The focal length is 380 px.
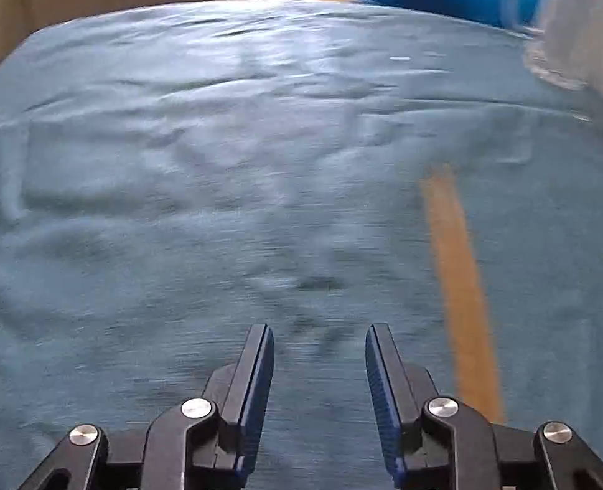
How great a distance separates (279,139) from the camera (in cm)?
22.2

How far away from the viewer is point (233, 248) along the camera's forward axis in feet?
0.569

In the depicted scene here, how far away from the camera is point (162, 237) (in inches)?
6.86

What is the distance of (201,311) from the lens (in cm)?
15.3

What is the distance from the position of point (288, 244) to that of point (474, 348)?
9.7 centimetres

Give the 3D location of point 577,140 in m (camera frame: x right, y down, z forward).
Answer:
(0.240, -0.091, 0.262)

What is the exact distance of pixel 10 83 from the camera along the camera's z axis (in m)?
0.262

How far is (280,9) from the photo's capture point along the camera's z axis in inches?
13.98

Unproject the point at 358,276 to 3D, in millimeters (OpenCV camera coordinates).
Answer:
(25, 14, 169)

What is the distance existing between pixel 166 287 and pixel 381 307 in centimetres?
9.3

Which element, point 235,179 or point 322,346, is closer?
point 322,346

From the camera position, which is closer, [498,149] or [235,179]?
[235,179]

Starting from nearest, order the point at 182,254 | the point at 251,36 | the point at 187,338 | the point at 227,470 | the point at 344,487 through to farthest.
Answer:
the point at 227,470
the point at 344,487
the point at 187,338
the point at 182,254
the point at 251,36

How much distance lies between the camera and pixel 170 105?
0.780ft

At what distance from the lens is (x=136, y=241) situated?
17.2cm

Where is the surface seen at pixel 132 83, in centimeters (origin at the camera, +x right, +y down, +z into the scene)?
(-13.1, -12.2, 25.5)

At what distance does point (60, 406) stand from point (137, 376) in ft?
0.123

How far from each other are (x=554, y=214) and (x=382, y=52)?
0.205 metres

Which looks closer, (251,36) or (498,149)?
(498,149)

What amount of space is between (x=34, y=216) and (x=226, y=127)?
128mm

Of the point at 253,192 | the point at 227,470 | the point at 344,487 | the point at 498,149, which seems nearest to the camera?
the point at 227,470

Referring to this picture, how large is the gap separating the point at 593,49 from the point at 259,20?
0.376 meters

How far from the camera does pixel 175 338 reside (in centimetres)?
14.5
